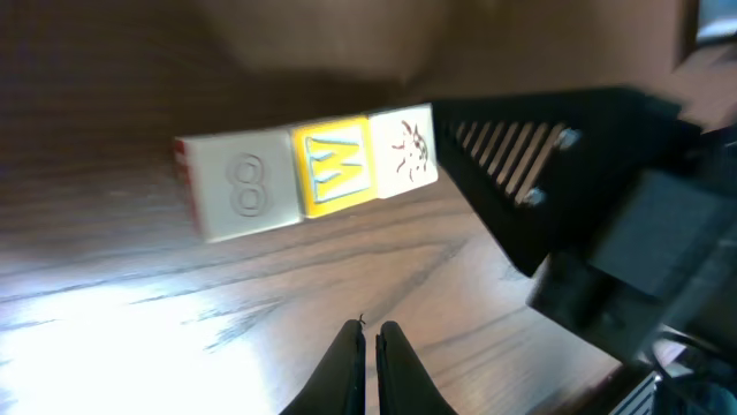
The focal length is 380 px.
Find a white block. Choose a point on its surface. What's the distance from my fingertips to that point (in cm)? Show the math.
Where the fingertips would meet: pixel (367, 340), depth ≈ 9.5 cm
White block: pixel (403, 134), depth ≈ 14.3 cm
Forward = object depth − fingertip depth = 14.3 − 9.5 = 4.8 cm
Right of the fingertips ≈ 1.3 cm
Down from the fingertips ≈ -6.2 cm
Distance = √(forward² + right² + down²) = √(4.8² + 1.3² + (-6.2)²) = 7.9 cm
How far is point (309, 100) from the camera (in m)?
0.152
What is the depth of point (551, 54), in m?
0.234
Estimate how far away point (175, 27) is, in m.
0.122
